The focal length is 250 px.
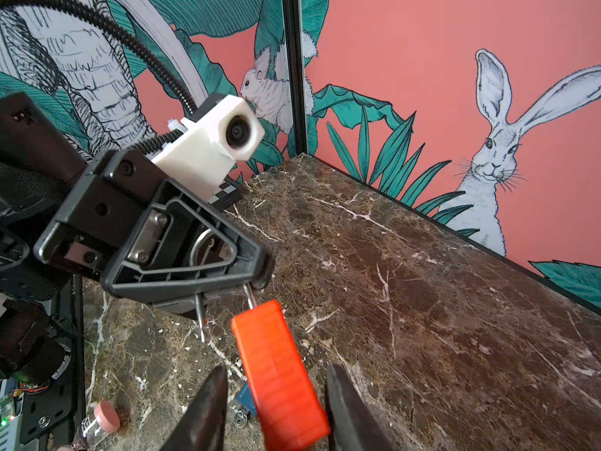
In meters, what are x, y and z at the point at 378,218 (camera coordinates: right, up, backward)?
(0.176, 0.013, -0.605)

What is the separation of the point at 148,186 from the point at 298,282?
0.386 meters

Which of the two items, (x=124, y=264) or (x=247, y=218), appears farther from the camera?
(x=247, y=218)

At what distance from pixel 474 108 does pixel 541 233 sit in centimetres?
22.7

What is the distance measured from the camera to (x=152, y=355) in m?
0.400

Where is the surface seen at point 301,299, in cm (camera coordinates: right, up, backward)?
(0.0, -12.8, -46.3)

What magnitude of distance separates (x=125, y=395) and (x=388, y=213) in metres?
0.602

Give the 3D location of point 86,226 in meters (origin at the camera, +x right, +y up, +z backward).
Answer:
(-0.109, -0.001, -0.117)

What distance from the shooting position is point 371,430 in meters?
0.062

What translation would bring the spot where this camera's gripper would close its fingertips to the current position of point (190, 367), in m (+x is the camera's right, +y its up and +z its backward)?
(-0.167, -0.160, -0.293)

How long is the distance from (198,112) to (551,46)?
47.5cm

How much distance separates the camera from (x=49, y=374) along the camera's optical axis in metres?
0.352

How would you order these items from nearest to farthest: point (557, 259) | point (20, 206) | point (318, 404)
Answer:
1. point (318, 404)
2. point (20, 206)
3. point (557, 259)

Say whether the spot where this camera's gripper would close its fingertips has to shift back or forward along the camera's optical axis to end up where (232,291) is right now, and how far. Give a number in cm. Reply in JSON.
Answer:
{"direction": "forward", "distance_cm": 2.5}

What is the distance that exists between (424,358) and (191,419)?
0.405 meters

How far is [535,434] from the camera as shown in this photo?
12.55 inches

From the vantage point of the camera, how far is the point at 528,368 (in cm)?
37.0

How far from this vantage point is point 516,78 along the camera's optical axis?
0.420m

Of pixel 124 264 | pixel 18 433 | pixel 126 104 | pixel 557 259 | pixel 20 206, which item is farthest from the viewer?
pixel 126 104

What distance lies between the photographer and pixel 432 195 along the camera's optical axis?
0.601m

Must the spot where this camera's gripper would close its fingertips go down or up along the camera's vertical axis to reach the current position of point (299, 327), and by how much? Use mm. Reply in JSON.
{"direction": "down", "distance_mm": 109}

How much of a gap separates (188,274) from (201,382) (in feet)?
1.108

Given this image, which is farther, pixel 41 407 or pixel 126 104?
pixel 126 104

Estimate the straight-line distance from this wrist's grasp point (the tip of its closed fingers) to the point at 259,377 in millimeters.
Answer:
13

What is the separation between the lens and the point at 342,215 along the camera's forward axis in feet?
2.048

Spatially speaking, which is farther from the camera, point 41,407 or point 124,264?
point 41,407

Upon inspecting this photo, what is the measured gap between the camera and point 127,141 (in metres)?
0.569
